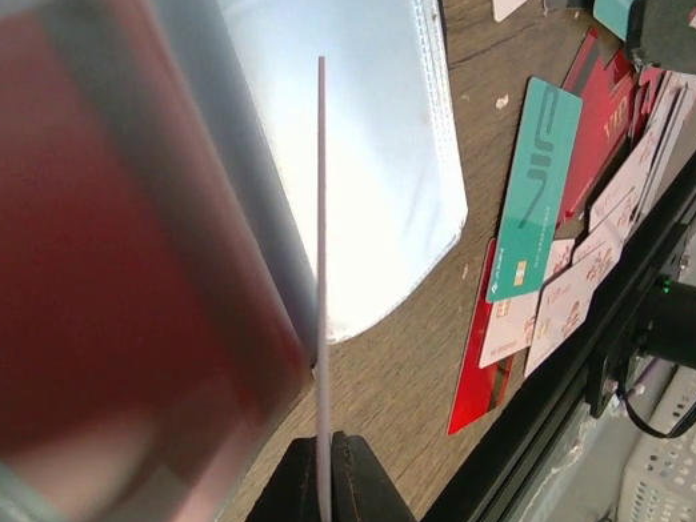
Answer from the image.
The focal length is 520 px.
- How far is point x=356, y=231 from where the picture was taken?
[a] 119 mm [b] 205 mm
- a
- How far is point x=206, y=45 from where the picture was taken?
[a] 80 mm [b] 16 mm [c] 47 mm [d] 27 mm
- a
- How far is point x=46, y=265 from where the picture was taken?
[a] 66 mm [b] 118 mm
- a
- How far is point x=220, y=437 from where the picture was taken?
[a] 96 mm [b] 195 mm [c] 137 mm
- a
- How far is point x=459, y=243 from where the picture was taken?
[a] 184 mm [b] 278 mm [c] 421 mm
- a
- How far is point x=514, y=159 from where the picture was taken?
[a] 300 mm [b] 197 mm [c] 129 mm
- b
